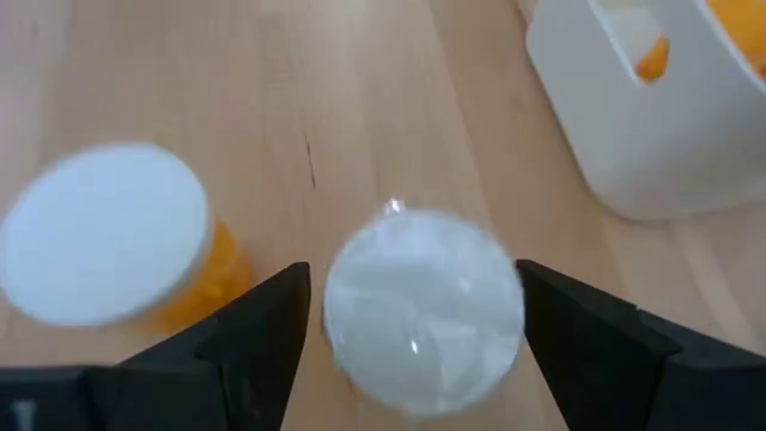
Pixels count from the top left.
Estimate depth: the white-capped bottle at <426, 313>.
The white-capped bottle at <426, 313> sits 8.7 centimeters from the camera.
